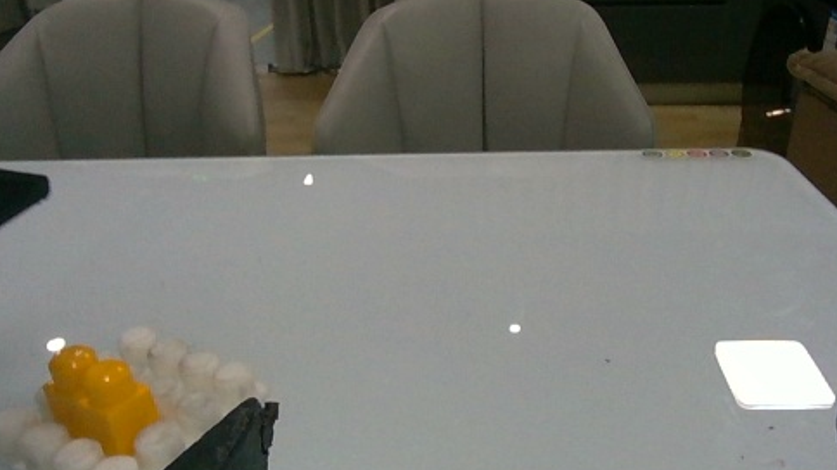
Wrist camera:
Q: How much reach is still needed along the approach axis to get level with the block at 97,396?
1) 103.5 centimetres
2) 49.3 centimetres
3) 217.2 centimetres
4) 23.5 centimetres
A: 4
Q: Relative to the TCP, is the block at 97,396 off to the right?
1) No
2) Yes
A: 1
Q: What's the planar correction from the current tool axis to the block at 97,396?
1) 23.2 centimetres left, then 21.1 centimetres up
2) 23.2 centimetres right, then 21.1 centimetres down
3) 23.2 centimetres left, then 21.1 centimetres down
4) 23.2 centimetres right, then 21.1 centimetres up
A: 3
